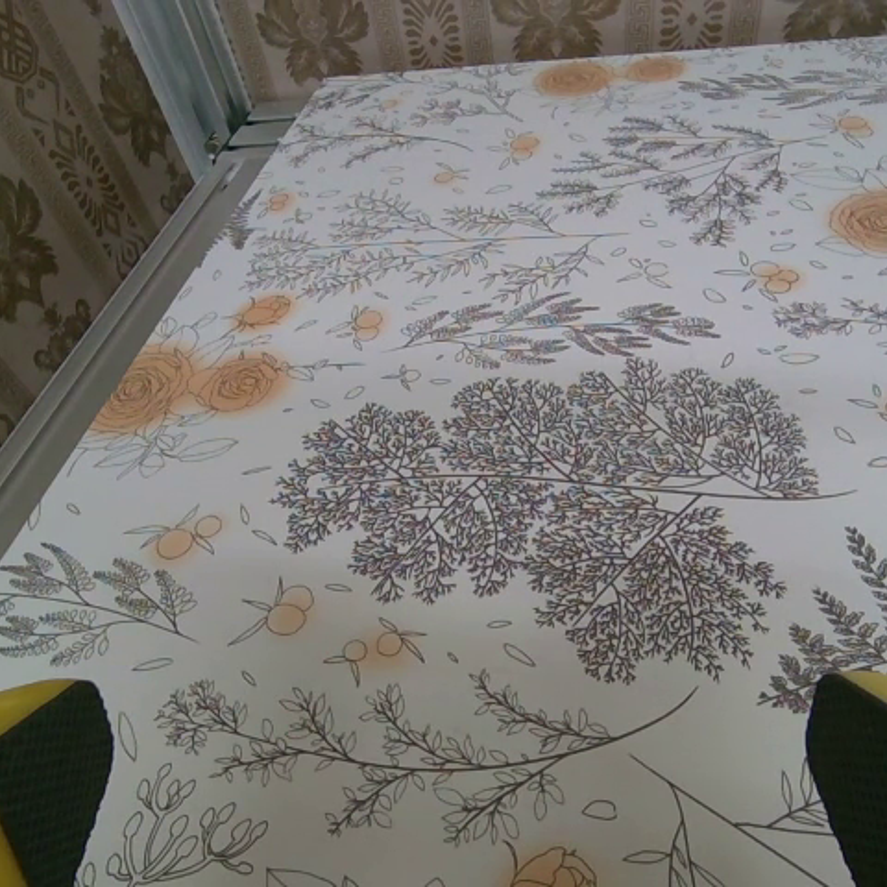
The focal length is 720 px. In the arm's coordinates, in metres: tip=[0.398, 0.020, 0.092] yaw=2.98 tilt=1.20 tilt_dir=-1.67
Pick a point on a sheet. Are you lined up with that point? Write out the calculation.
Sheet: at (577, 411)
Going straight down, the gripper lands at: (510, 857)
Gap right in the picture ≈ 0.030 m
Gap up in the picture ≈ 0.123 m
Picture right, in the arm's axes = (cos(yaw), sin(yaw)) = (cos(2.98), sin(2.98)) = (-0.987, 0.161)
Picture up, in the arm's axes = (-sin(yaw), cos(yaw)) = (-0.161, -0.987)
Move = gap right * picture right + gap up * picture up = 0.030 * (-0.987, 0.161) + 0.123 * (-0.161, -0.987) = (-0.049, -0.117) m
Target = tip + move = (0.398, 0.020) + (-0.049, -0.117) = (0.349, -0.097) m
Length of the move = sqrt((-0.049)^2 + (-0.117)^2) = 0.127 m
Lined up (within 0.02 m)? 0.127 >= 0.02, so no
